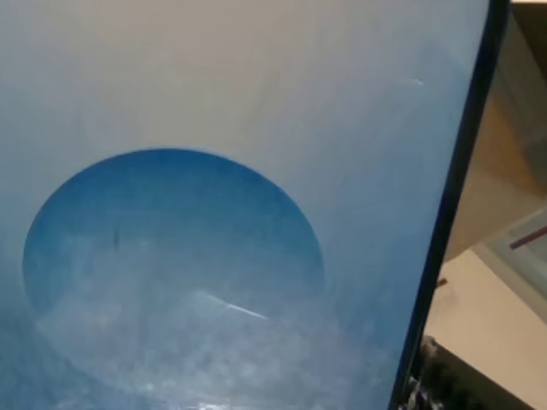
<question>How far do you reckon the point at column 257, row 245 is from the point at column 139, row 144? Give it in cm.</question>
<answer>2.3 centimeters.</answer>
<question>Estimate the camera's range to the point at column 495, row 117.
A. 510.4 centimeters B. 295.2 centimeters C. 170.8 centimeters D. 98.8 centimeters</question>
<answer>D. 98.8 centimeters</answer>
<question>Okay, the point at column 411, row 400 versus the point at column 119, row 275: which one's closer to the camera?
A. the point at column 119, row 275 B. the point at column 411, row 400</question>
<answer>A. the point at column 119, row 275</answer>
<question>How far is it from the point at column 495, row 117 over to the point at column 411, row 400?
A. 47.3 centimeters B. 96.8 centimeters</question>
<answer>B. 96.8 centimeters</answer>
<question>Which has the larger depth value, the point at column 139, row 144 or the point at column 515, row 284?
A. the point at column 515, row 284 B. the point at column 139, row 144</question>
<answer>A. the point at column 515, row 284</answer>
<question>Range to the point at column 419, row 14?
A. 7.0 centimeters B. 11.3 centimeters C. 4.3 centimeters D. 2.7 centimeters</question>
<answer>A. 7.0 centimeters</answer>
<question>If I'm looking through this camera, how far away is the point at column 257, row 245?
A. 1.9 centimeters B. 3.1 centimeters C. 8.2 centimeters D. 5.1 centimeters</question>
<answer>C. 8.2 centimeters</answer>
